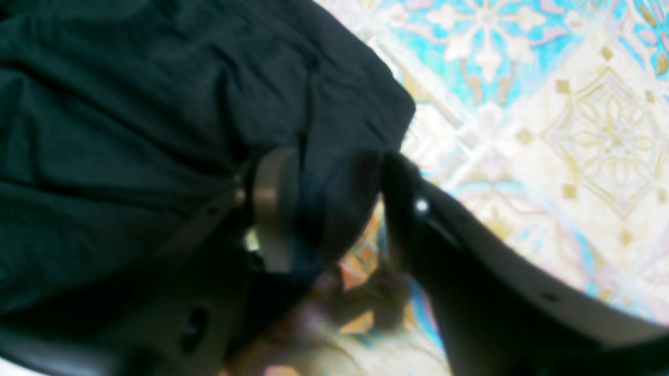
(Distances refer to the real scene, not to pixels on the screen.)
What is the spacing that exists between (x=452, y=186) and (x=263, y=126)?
9.1cm

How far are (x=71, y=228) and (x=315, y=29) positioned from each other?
4.94 inches

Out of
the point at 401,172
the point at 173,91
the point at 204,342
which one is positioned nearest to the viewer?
the point at 204,342

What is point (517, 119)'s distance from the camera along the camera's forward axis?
0.468 feet

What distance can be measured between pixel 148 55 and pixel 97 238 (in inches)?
2.95

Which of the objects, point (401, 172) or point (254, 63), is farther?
point (254, 63)

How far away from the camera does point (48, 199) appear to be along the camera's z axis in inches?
4.20

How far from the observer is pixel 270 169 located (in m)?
0.09

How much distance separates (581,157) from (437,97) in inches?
3.01

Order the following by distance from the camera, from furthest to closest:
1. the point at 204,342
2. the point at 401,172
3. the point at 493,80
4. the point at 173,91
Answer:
the point at 493,80
the point at 173,91
the point at 401,172
the point at 204,342

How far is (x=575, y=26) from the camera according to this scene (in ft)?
0.49

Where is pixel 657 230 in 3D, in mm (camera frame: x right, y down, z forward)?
(155, 20, 135)

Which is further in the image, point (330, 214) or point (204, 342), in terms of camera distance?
point (330, 214)

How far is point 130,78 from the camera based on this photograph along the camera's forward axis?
0.376 ft

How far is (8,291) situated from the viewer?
0.10 meters

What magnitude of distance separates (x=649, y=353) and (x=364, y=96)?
10.9cm

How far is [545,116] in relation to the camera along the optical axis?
143 mm

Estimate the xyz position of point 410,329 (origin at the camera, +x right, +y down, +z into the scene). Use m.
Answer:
(0.034, 0.064, 0.129)

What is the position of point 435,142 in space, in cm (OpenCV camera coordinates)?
(4.9, -2.3, 14.1)

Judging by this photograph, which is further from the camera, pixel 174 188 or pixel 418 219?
pixel 174 188

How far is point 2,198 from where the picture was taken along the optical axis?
10.4 centimetres

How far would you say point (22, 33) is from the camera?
11.2cm

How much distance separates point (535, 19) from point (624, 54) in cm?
5.0
